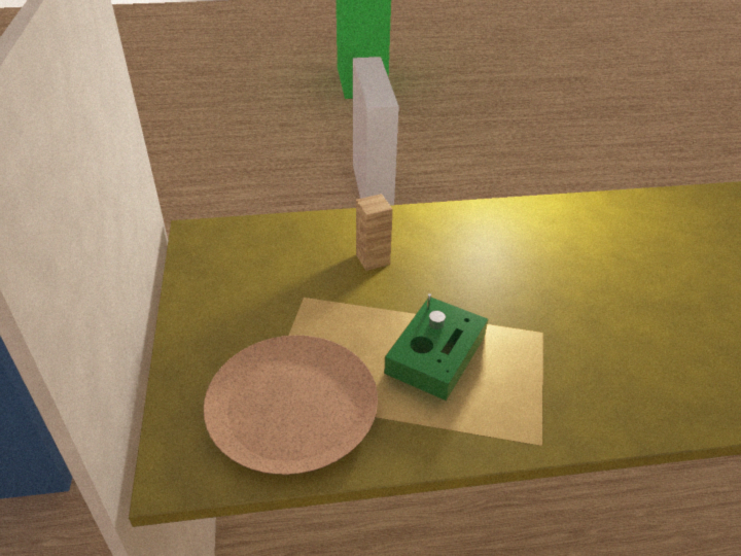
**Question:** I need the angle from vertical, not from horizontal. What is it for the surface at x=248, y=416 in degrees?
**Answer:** 90

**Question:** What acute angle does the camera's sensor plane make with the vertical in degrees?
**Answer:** 41

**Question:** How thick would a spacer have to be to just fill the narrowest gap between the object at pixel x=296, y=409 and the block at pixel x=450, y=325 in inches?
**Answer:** 1.1

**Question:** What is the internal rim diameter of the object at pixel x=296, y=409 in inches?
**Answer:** 10.7

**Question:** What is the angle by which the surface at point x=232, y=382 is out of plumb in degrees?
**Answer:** 66

